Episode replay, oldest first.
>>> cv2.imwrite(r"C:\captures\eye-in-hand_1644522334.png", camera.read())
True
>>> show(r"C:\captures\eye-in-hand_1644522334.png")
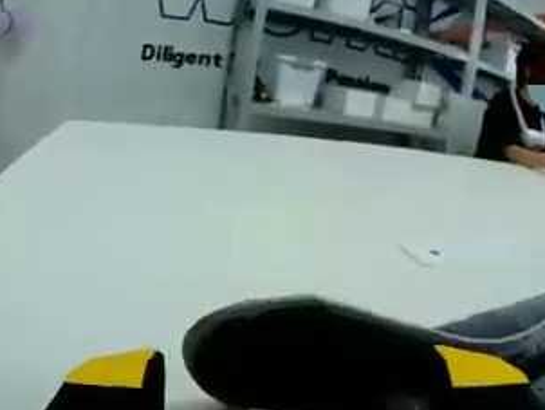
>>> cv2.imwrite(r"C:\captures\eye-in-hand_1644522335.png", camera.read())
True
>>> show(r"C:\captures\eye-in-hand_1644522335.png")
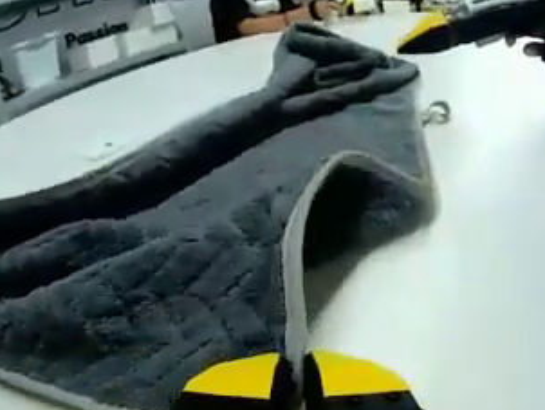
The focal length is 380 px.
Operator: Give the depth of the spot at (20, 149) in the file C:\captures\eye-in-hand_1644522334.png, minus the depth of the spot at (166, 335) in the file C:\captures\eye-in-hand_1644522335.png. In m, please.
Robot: 1.84
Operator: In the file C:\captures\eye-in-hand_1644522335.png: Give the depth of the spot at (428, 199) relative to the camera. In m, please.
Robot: 0.22
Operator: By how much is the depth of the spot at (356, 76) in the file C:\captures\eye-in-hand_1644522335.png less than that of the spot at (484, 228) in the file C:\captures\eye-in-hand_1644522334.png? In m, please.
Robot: 0.07
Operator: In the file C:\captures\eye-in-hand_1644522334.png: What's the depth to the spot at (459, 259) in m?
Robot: 0.37
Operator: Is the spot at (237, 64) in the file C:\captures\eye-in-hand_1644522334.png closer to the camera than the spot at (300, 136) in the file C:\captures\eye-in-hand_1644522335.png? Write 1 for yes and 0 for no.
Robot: 0
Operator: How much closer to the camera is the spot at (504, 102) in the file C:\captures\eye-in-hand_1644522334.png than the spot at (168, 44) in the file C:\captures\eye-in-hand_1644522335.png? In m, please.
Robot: 0.89
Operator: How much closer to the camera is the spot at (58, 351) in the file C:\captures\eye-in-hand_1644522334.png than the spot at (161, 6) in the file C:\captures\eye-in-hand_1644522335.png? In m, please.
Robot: 2.04
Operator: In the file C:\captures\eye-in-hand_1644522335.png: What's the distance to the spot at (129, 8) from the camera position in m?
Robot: 2.54
